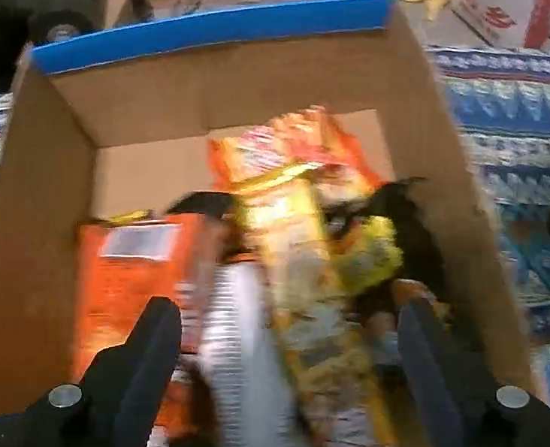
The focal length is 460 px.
In camera coordinates, the long gold snack pack at <333, 355> has a depth of 9 inches.
In camera coordinates, the black-and-yellow snack bag at <380, 243> has a depth of 9 inches.
In camera coordinates, the orange bag at <132, 273> has a depth of 8 inches.
In camera coordinates, point <364, 349> has a depth of 9 inches.
In camera coordinates, point <178, 291> has a depth of 8 inches.
